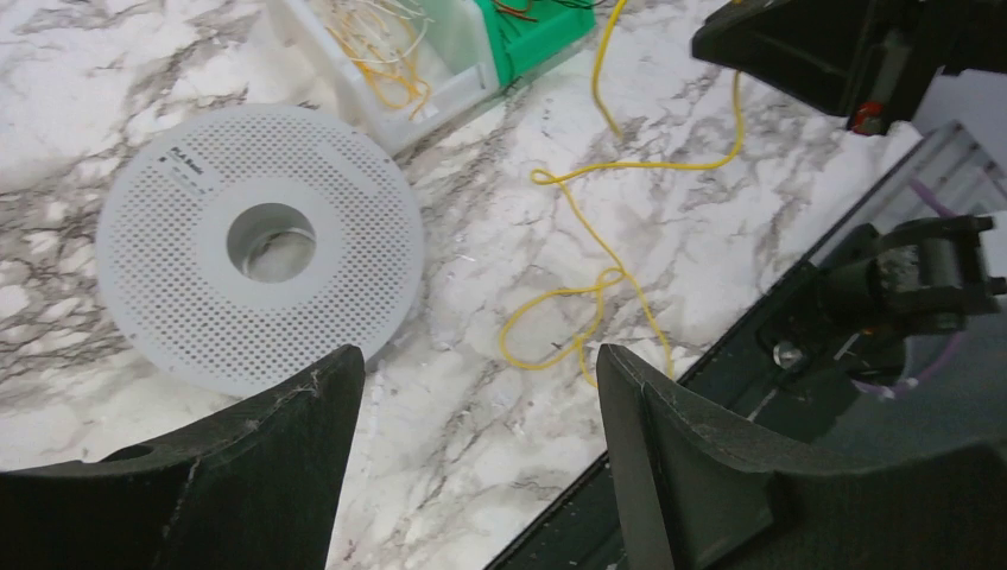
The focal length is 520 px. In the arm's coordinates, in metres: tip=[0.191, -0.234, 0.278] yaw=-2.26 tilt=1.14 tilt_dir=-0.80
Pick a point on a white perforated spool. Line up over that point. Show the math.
White perforated spool: at (263, 239)
Going straight down, the gripper lands at: (416, 401)
Offset right in the picture: about -0.120 m
Offset up in the picture: about 0.119 m
Picture right, in the arm's axes = (cos(yaw), sin(yaw)) = (cos(-2.26), sin(-2.26)) = (-0.636, -0.772)
Picture up, in the arm's axes = (-sin(yaw), cos(yaw)) = (0.772, -0.636)
Move = offset right * picture right + offset up * picture up = -0.120 * (-0.636, -0.772) + 0.119 * (0.772, -0.636) = (0.168, 0.017) m
Goal = tip + move = (0.191, -0.234) + (0.168, 0.017) = (0.359, -0.217) m
Distance to move = sqrt(0.168^2 + 0.017^2) = 0.169 m
Lined up before the move (within 0.02 m)? 0.169 >= 0.02, so no
